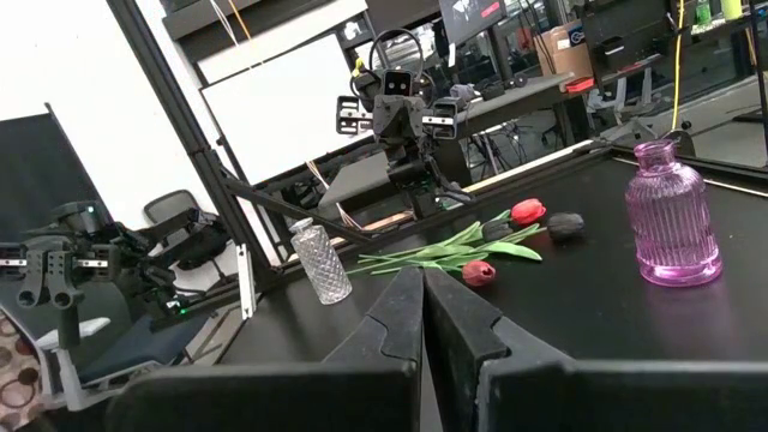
So is the red tulip at (478, 274) left of the fingers, or right of them?
Answer:
right
how far away is the red tulip at (478, 274) from the camera in this shot
(Unit: centimetres)
Answer:
46.4 centimeters
